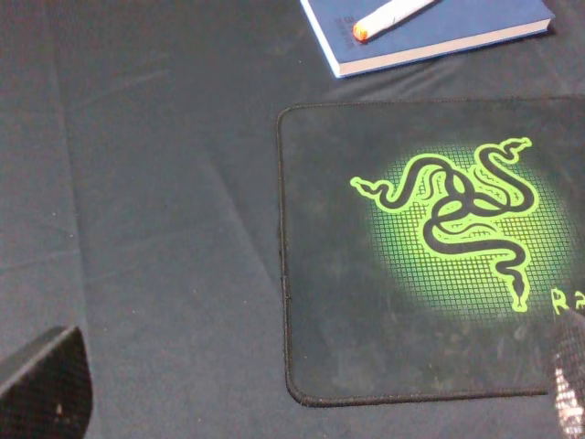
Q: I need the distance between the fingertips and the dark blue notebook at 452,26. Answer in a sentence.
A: The gap between the jaw tips and the dark blue notebook at 452,26 is about 447 mm.
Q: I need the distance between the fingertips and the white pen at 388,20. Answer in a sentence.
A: The gap between the jaw tips and the white pen at 388,20 is about 425 mm.
